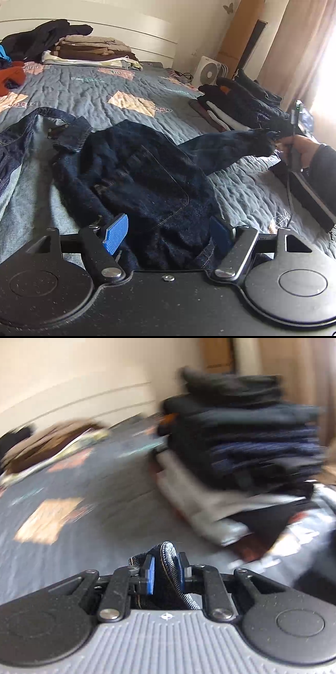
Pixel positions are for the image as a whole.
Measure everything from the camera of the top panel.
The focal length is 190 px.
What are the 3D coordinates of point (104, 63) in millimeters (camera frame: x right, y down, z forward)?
(-400, -664, 1061)

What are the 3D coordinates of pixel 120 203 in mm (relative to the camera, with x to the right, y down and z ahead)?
(-69, 52, 279)

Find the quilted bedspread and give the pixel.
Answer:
(102, 88)

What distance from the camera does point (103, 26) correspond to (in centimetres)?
118.4

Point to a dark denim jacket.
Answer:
(138, 165)

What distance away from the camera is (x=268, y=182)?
57.7 cm

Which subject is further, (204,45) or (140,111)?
(204,45)

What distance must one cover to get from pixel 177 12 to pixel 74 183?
186.2 centimetres

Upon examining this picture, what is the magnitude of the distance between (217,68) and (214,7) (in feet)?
2.421

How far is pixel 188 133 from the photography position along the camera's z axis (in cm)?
65.2

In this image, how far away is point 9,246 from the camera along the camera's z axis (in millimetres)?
175

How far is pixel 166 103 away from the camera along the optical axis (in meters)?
0.850

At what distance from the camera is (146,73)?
124.5 centimetres

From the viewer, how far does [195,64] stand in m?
1.829

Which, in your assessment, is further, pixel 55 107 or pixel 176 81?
pixel 176 81

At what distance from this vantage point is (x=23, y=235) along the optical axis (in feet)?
0.652

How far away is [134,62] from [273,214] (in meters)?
1.290

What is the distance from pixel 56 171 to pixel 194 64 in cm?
193.3

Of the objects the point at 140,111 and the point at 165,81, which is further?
the point at 165,81
